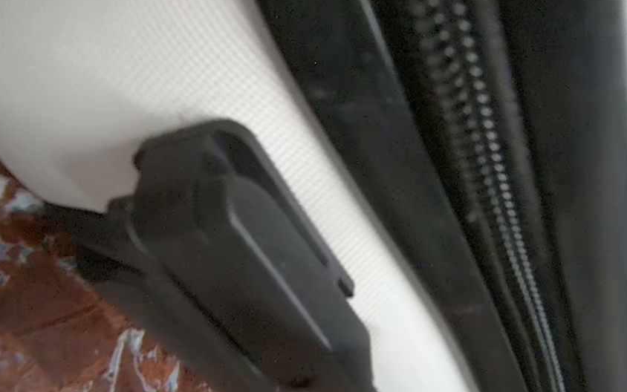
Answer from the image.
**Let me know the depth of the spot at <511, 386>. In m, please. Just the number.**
0.107

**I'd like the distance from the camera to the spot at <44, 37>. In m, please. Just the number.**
0.075

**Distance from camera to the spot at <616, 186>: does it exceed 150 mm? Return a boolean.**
False

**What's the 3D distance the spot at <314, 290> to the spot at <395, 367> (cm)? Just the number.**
3.9

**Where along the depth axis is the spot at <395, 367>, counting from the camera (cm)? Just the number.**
11.0

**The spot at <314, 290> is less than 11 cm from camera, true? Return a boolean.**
True

